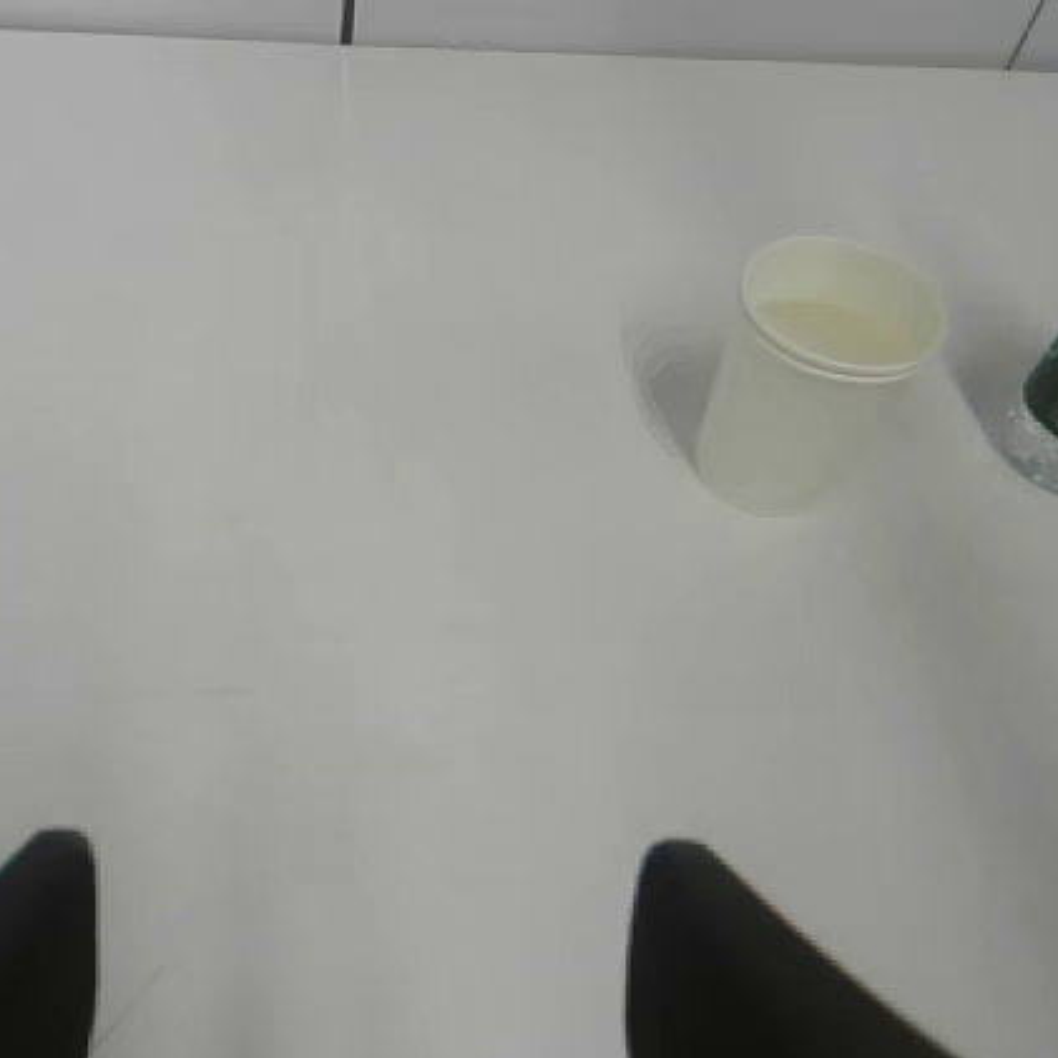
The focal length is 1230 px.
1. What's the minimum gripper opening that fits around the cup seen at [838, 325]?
Somewhere near 57 mm.
